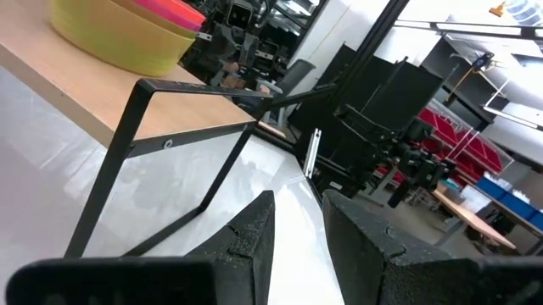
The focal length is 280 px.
Can you see whether point column 468, row 212 or point column 423, row 202 is farther from the camera?
1) point column 423, row 202 2) point column 468, row 212
=> 1) point column 423, row 202
How much deeper does point column 461, row 230 sit in the image than point column 76, row 157?
1) 1.40m 2) 2.55m 3) 4.65m
=> 2) 2.55m
Can you tell how far point column 484, row 97 is from the camera?
1) 4.28m 2) 8.17m
=> 1) 4.28m
Report the depth value at point column 417, row 203.
1) 2.42m 2) 4.12m 3) 1.42m 4) 7.02m
=> 2) 4.12m
If I'm looking through this camera, how far away is point column 289, row 235?
1) 0.45m 2) 0.76m 3) 2.18m 4) 1.29m
=> 1) 0.45m
